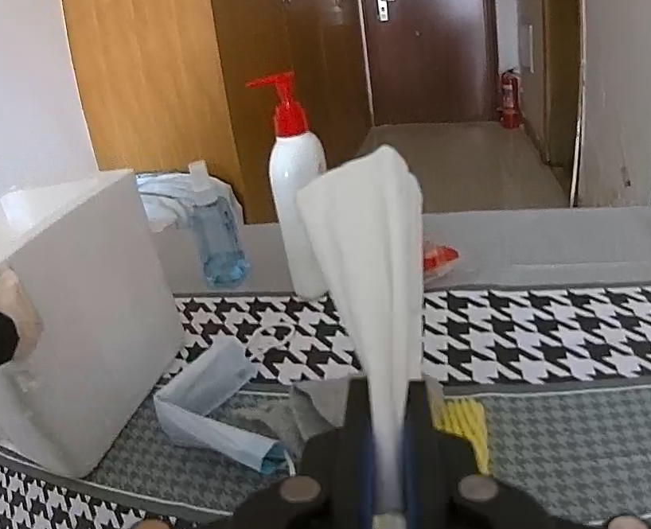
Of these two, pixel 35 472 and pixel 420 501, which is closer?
pixel 420 501

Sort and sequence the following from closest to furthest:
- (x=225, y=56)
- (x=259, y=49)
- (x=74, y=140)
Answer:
(x=225, y=56) → (x=74, y=140) → (x=259, y=49)

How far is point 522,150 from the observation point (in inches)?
114.57

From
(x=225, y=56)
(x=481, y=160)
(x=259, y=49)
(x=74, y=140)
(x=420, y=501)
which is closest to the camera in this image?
(x=420, y=501)

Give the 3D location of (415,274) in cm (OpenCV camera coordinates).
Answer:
(2.6, 0.3, 13.9)

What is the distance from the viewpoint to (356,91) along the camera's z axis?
3353 millimetres

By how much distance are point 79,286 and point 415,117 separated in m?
3.78

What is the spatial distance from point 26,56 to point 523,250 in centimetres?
156.0

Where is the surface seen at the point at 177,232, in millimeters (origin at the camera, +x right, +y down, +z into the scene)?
(-200, -43, 638)

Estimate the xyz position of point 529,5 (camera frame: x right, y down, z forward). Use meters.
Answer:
(1.268, -1.693, 2.630)

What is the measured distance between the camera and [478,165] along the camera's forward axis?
278.7 centimetres

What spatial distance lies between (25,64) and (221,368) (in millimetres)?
1463

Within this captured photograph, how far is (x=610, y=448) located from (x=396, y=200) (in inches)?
8.69

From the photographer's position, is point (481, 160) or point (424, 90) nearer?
point (481, 160)

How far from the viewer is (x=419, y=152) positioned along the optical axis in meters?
3.13

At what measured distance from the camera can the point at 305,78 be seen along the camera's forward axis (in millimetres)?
2195

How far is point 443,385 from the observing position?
1.066 ft

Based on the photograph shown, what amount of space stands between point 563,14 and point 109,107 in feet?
7.47

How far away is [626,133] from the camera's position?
1.33m

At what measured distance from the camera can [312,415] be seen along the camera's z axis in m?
0.28

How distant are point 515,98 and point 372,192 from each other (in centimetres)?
365.7

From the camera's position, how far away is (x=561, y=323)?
0.35 metres

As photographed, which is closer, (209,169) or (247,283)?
(247,283)
